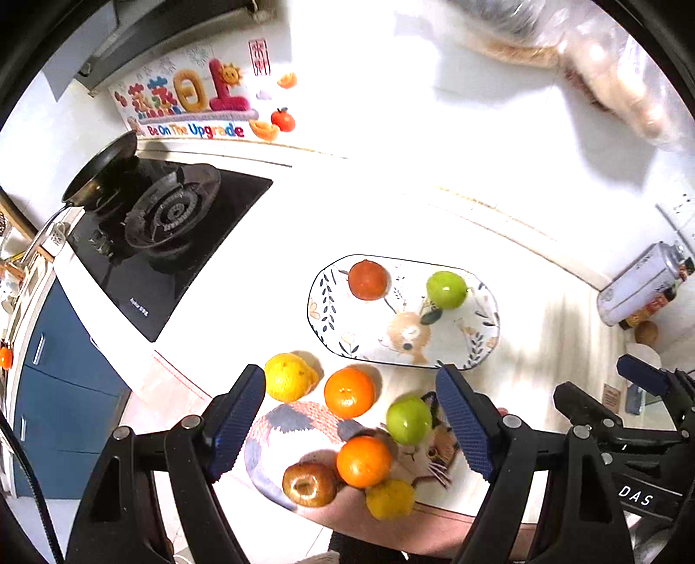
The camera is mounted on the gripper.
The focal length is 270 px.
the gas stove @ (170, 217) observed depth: 46.0 cm
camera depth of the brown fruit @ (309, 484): 23.6 cm
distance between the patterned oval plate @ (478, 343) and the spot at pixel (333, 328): 20.8 cm
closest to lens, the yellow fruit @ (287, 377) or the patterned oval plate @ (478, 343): the yellow fruit
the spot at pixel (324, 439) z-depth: 30.7 cm
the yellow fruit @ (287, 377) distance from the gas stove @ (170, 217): 44.2 cm
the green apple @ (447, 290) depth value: 34.2 cm
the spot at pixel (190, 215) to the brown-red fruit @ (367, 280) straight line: 38.1 cm
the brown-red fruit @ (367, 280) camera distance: 34.5 cm
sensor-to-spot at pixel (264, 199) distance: 48.9 cm
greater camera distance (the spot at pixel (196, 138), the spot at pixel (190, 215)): the spot at pixel (196, 138)
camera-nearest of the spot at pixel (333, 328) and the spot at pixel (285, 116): the spot at pixel (333, 328)
